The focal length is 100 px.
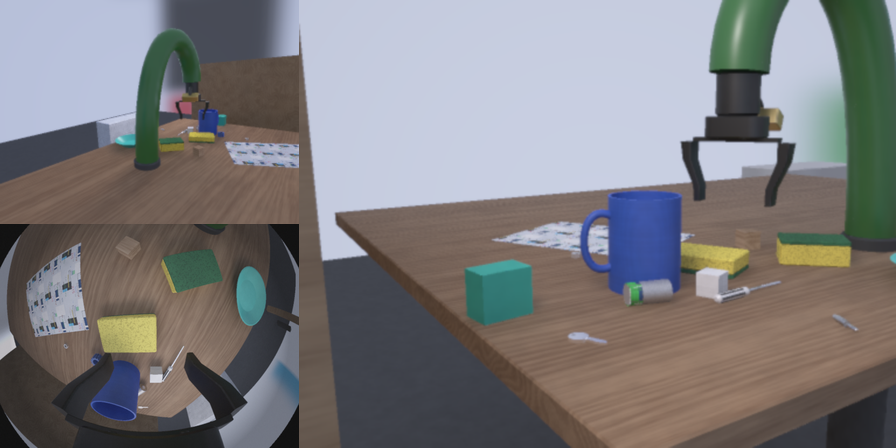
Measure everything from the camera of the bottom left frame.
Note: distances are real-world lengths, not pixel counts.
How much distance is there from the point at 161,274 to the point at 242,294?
8.00 inches

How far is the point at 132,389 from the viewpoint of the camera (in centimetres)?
17.5

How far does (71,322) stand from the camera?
0.636 feet

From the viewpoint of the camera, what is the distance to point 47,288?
0.503 ft

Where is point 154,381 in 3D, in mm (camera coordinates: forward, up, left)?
(224, -109, -10)

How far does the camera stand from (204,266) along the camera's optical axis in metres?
0.119

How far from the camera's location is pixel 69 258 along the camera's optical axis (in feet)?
0.432

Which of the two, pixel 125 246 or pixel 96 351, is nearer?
pixel 125 246

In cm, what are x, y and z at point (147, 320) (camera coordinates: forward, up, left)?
(16.7, 2.6, 0.3)

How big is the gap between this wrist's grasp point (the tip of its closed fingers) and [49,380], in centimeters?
68.4

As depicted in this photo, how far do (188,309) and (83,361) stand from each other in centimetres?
29.5

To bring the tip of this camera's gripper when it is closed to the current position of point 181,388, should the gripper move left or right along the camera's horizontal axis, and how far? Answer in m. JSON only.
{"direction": "right", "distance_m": 0.102}

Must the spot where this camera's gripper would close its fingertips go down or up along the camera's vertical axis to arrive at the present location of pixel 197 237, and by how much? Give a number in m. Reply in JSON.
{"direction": "up", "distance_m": 0.231}

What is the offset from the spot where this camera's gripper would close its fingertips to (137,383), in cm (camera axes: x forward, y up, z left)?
(9.4, -7.5, 2.5)

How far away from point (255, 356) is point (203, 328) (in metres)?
2.626

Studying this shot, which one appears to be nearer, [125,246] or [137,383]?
[125,246]

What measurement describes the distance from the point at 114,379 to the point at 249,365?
2.834m

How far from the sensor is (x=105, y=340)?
18.3 centimetres

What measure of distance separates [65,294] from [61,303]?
0.026 metres

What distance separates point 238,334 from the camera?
0.204 meters

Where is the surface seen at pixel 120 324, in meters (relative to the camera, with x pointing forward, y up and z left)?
(0.171, 0.019, 0.050)

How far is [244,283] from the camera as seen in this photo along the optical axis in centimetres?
14.6

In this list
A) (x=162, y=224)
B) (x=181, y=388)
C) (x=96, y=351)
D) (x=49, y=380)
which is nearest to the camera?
(x=162, y=224)

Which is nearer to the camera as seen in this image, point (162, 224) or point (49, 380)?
point (162, 224)

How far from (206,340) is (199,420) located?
1354 mm

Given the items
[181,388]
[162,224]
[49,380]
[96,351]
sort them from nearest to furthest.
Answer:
[162,224] → [96,351] → [181,388] → [49,380]

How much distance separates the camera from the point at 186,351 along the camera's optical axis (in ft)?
0.731
